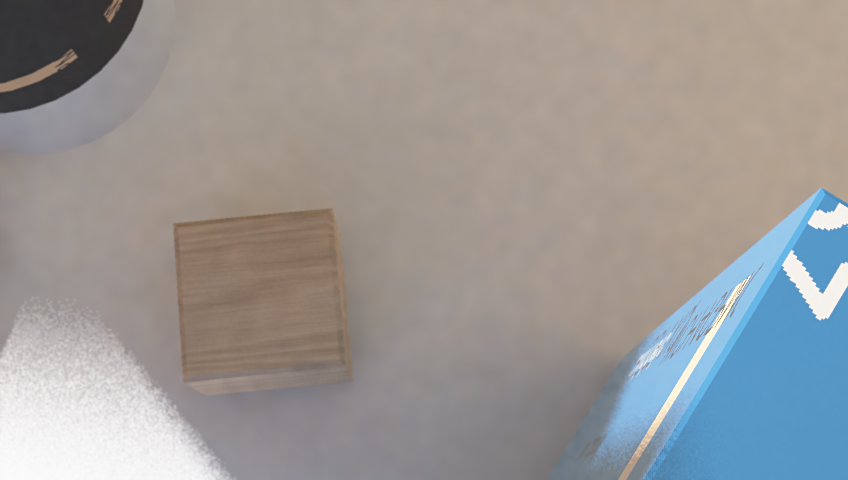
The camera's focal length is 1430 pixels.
The distance between the camera and the cube at column 262, row 302 comes out to 34.7 centimeters.
The z-distance from the camera to point column 309, row 275 is 34.8 centimeters.
From where the picture was taken, point column 170, row 233 is about 39.1 centimeters away.
The depth of point column 219, row 239 is 35.0 centimeters.
The camera sees point column 239, row 336 at a depth of 34.6 centimeters.
